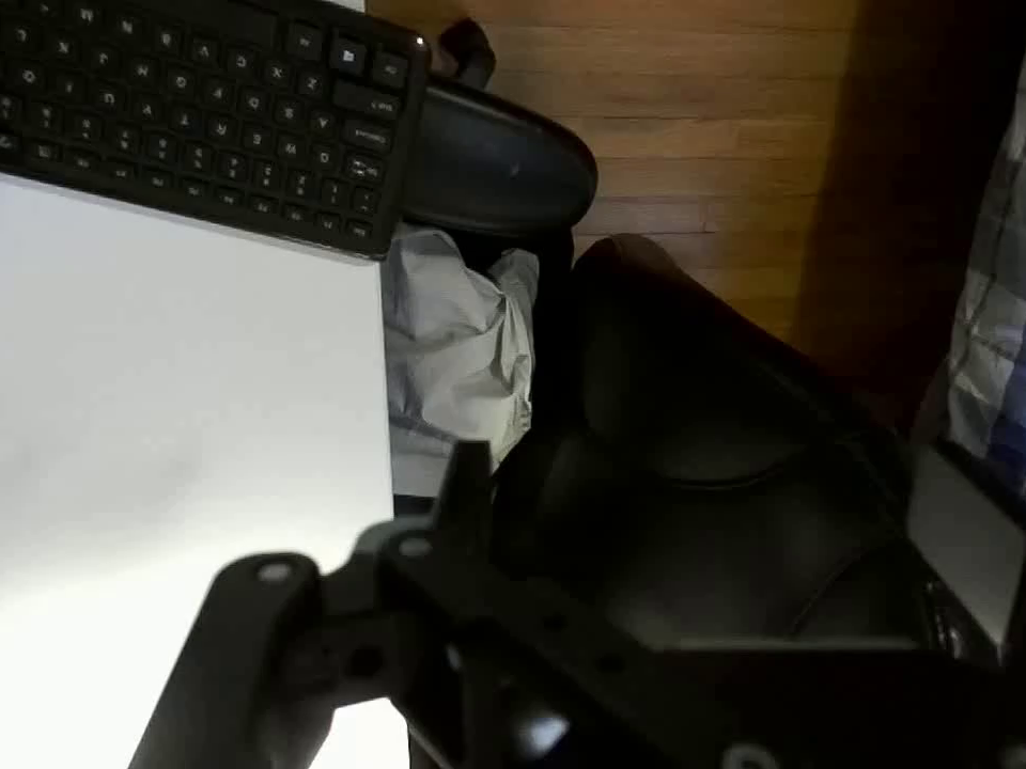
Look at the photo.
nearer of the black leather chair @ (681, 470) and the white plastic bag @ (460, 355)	The black leather chair.
